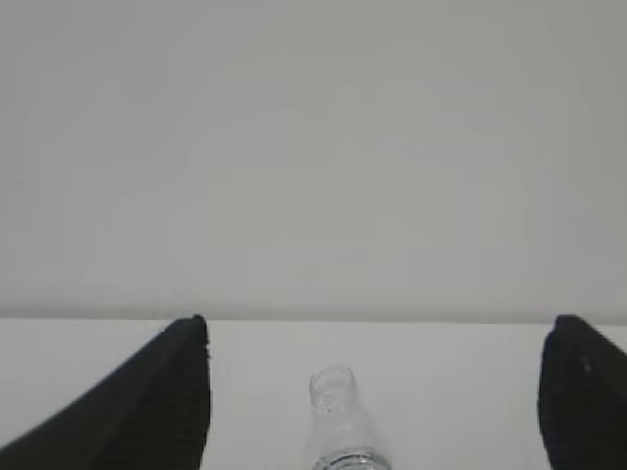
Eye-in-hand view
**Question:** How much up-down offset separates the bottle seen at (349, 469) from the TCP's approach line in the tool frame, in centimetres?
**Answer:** Down by 25.5 centimeters.

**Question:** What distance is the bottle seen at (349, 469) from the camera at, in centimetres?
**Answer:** 41.6 centimeters.

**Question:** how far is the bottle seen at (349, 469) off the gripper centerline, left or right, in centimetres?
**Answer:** Left by 1.1 centimeters.

